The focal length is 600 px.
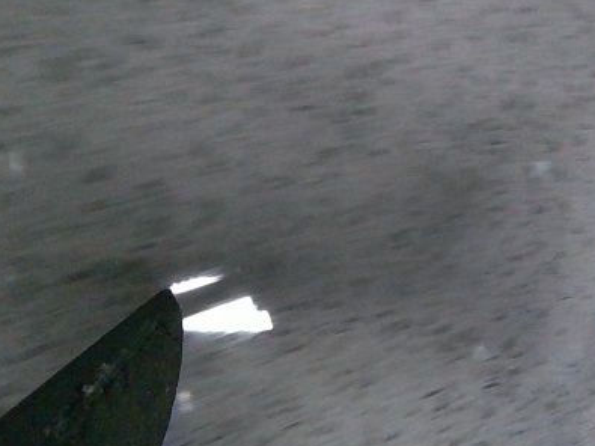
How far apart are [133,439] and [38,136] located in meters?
0.05

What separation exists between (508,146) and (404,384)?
0.204 ft

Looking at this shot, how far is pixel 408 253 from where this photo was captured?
0.14m

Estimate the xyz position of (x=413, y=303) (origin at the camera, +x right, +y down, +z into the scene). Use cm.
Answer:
(2.7, 1.8, 13.7)

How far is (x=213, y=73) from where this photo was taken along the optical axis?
0.373ft

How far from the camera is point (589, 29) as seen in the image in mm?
149

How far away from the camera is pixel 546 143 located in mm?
147

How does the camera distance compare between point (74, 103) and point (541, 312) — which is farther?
point (541, 312)

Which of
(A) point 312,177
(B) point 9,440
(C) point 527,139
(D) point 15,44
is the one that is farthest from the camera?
(C) point 527,139

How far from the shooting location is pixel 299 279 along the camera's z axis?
0.13 metres

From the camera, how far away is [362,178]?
0.13 metres

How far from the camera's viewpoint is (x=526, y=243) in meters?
0.15

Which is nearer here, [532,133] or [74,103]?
[74,103]

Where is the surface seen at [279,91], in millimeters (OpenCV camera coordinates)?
(-3, -26, 119)

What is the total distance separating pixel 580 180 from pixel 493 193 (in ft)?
0.10

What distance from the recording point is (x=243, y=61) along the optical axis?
0.12 m

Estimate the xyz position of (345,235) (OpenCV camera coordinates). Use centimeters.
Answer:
(1.0, 0.3, 12.8)

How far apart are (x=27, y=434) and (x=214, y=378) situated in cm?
5.1

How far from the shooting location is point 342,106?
0.12 meters

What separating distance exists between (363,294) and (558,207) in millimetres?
60

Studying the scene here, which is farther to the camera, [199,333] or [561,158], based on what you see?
[561,158]

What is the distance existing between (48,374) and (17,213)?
0.03 metres

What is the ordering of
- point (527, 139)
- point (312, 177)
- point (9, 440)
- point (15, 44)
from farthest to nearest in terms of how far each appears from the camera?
point (527, 139), point (312, 177), point (15, 44), point (9, 440)
